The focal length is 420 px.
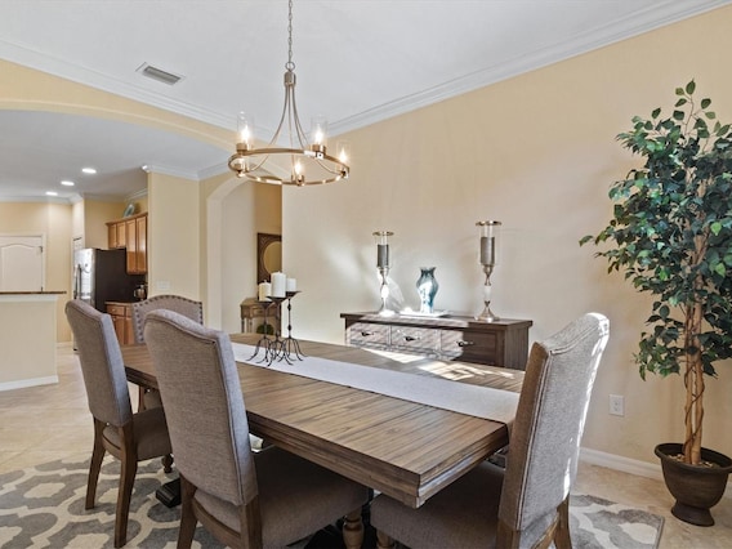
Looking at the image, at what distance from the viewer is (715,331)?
207 centimetres

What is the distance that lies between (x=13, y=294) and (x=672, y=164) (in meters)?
5.85

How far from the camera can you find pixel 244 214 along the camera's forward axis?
20.4 ft

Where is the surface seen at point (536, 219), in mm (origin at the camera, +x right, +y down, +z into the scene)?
(1172, -375, 2837)

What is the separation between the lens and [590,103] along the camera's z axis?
2.64m

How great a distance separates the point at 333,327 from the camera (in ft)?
13.8

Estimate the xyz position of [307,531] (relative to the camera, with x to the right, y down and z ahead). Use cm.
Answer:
(-18, 80, 129)

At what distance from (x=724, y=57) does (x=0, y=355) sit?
6.49 m

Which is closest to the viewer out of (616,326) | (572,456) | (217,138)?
(572,456)

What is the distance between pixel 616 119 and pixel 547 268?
1000mm

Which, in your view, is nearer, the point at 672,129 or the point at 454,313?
the point at 672,129

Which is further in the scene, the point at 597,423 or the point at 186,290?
the point at 186,290

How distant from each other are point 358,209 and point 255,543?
10.3 feet

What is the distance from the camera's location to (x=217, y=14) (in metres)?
2.43

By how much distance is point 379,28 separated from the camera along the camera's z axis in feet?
8.42

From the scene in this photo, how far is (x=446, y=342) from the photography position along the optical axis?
2.79 metres

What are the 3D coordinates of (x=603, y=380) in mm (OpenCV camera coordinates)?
(1489, 665, 2583)

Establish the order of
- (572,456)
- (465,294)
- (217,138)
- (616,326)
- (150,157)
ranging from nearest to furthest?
1. (572,456)
2. (616,326)
3. (465,294)
4. (217,138)
5. (150,157)

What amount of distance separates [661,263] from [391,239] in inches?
83.5

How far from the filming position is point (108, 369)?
1.77 m

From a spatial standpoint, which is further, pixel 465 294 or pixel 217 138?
pixel 217 138

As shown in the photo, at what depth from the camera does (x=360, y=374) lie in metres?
1.84

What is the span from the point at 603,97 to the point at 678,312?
1.38 m
